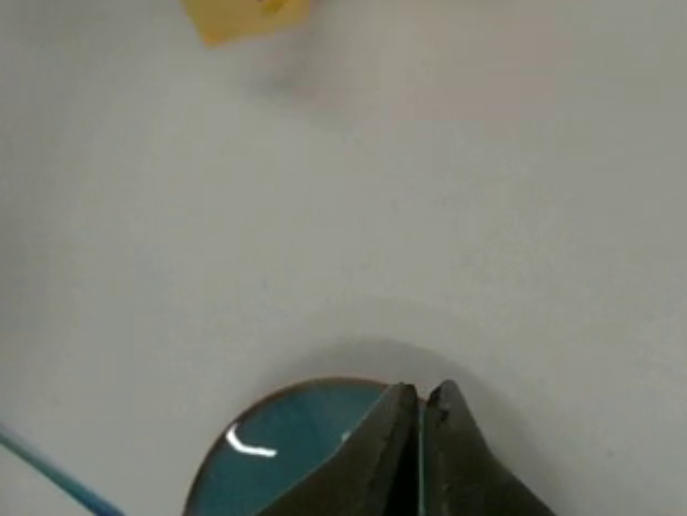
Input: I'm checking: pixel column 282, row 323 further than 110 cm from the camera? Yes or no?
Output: No.
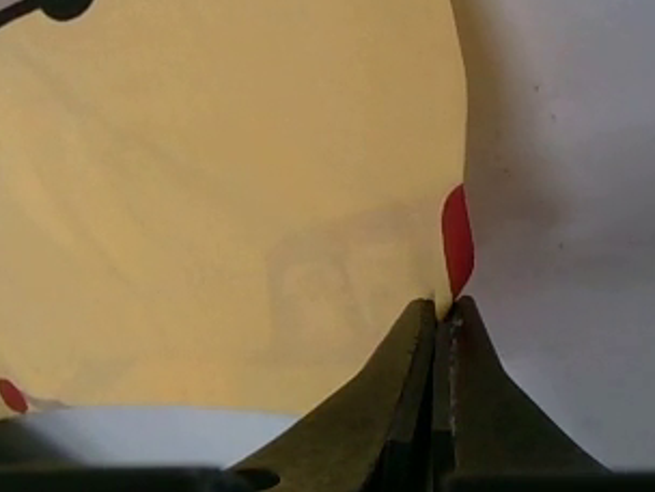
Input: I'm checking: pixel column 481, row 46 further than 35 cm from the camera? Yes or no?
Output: No.
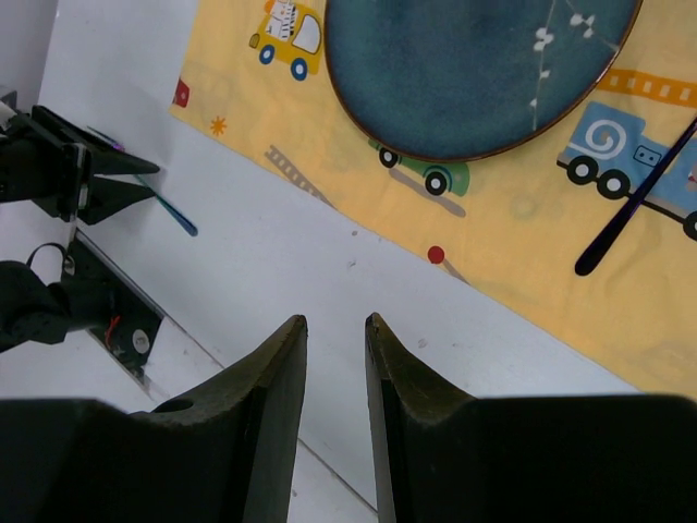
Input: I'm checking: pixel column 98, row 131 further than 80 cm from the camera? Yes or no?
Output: No.
